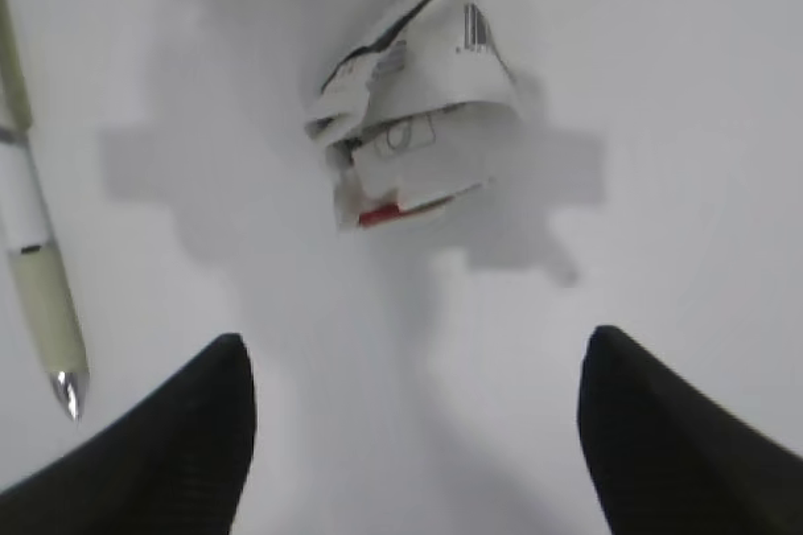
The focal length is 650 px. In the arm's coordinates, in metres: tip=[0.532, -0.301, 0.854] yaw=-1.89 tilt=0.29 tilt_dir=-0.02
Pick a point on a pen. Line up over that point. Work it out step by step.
Pen: pixel (40, 276)
Going straight down, the gripper lands at: (435, 291)
Gap right in the image ≈ -0.114 m
Gap up in the image ≈ 0.005 m
Image right, in the arm's axes = (cos(yaw), sin(yaw)) = (cos(-1.89), sin(-1.89)) = (-0.314, -0.949)
Image up, in the arm's axes = (-sin(yaw), cos(yaw)) = (0.949, -0.314)
Move = gap right × image right + gap up × image up = -0.114 × (-0.314, -0.949) + 0.005 × (0.949, -0.314) = (0.041, 0.107) m
Target = tip + move = (0.532, -0.301) + (0.041, 0.107) = (0.573, -0.194) m
Distance to move = √(0.041² + 0.107²) = 0.115 m
Lined up already (within 0.02 m)? 0.115 ≥ 0.02, so no
